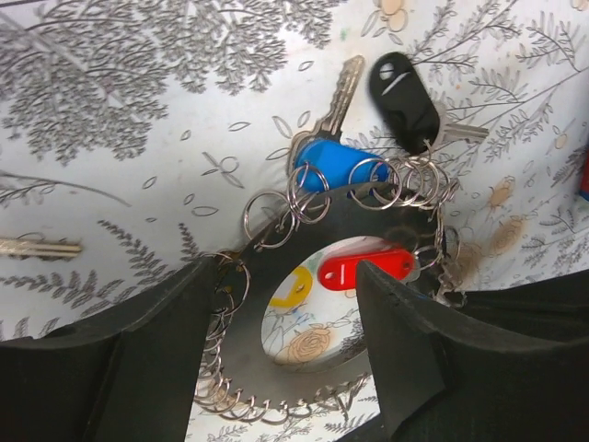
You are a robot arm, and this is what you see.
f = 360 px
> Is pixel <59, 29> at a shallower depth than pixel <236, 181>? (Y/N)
Y
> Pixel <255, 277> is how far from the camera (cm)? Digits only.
15.9
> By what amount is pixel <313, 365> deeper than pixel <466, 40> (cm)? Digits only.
6.1
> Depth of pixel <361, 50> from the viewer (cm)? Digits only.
13.7
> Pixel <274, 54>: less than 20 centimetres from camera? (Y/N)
Y
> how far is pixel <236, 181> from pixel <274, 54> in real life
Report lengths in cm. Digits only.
4.8
